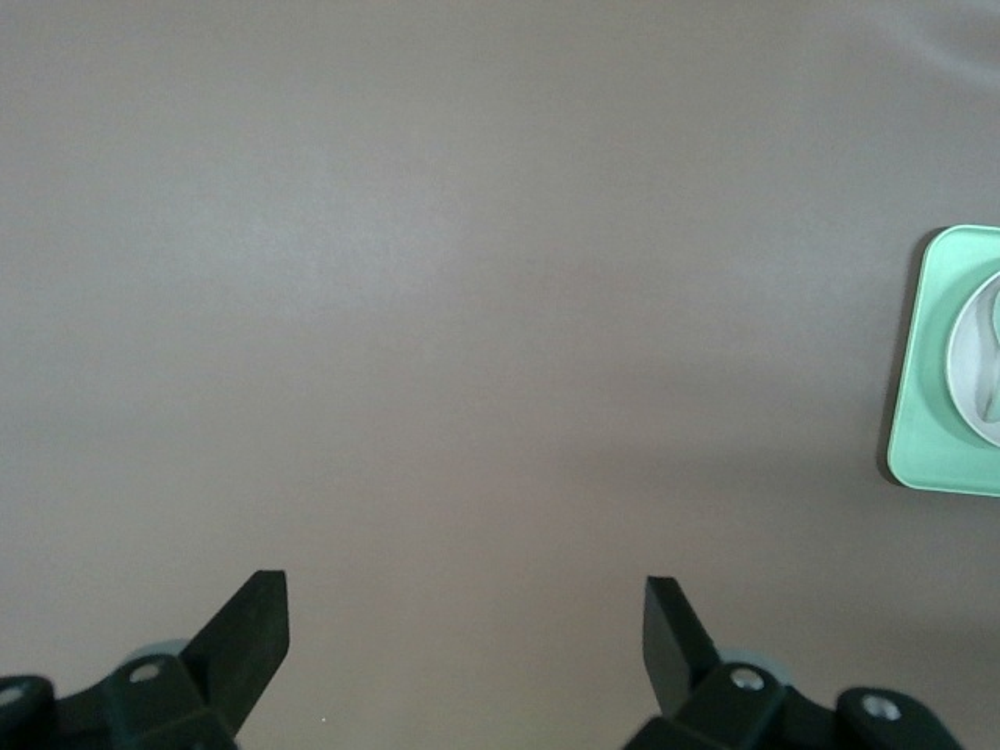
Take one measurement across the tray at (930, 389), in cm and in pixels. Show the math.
Actual size ≈ 26.1 cm
Edge pixels: (943, 232), (943, 489)
Apparent size = 489 - 232 = 257 px
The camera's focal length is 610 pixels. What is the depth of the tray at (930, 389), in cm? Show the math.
Depth = focal length × actual size / apparent size = 610 × 26.1 / 257 = 61.9 cm
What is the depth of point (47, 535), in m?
0.65
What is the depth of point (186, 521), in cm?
64.4
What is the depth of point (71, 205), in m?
0.60
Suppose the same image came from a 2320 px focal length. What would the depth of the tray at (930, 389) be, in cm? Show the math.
Depth = focal length × actual size / apparent size = 2320 × 26.1 / 257 = 235.6 cm
